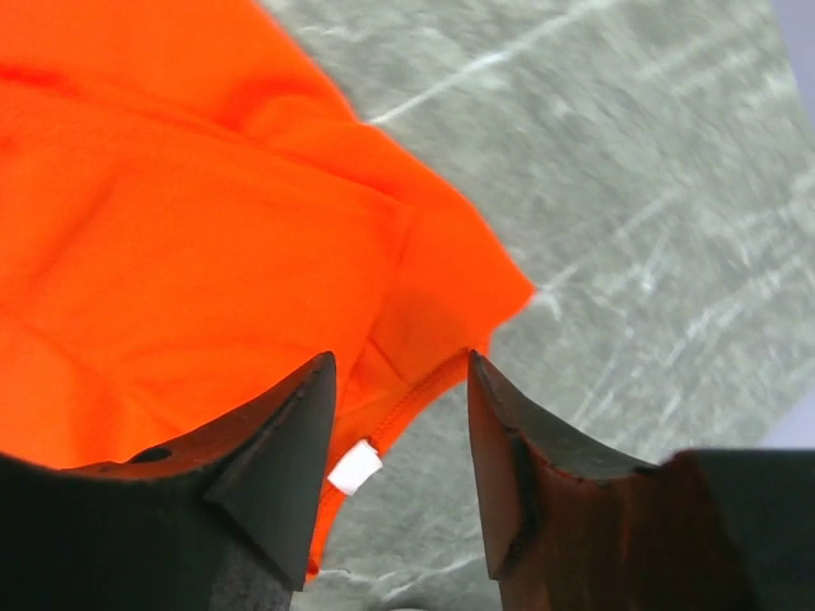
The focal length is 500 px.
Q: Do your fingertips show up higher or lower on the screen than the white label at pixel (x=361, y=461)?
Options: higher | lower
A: higher
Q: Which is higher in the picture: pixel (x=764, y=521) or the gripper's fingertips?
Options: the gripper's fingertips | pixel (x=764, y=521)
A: the gripper's fingertips
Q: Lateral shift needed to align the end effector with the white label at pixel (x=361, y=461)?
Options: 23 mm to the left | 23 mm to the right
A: 23 mm to the left
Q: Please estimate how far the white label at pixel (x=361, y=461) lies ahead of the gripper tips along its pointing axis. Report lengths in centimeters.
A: 1.8 cm
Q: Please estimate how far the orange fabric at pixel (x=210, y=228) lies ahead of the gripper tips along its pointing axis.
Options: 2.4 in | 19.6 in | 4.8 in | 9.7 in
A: 2.4 in
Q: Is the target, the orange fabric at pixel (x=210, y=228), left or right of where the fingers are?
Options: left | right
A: left
